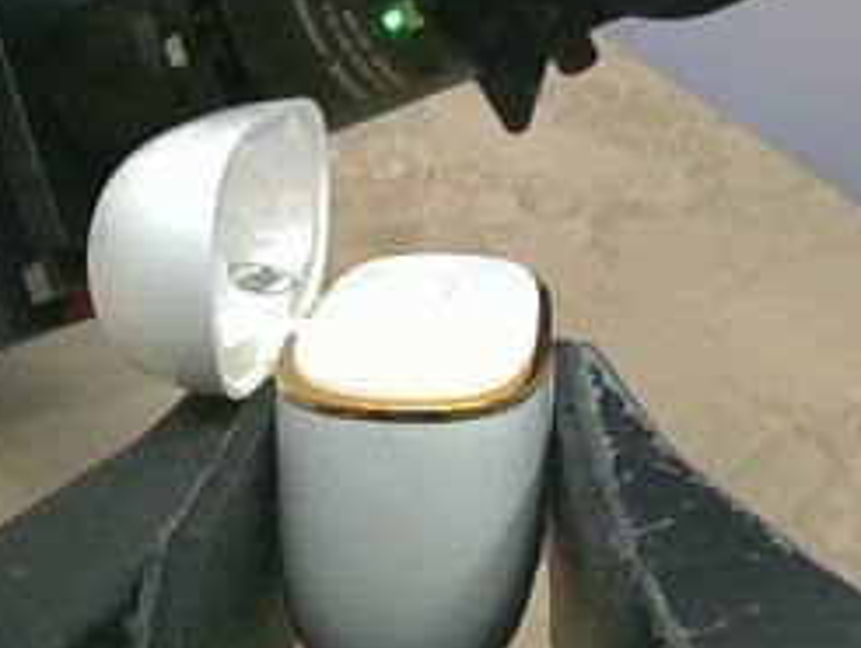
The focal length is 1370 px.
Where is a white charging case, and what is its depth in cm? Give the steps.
Pixel: (414, 369)
Opposite edges: (205, 120), (519, 618)
Apparent size = sqrt((519 - 205)^2 + (618 - 120)^2) = 589 px
True size ≈ 4.9 cm
Depth = focal length * true size / apparent size = 1370 * 4.9 / 589 = 11.4 cm
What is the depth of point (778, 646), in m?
0.07
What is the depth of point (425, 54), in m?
0.30
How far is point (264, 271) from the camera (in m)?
0.13
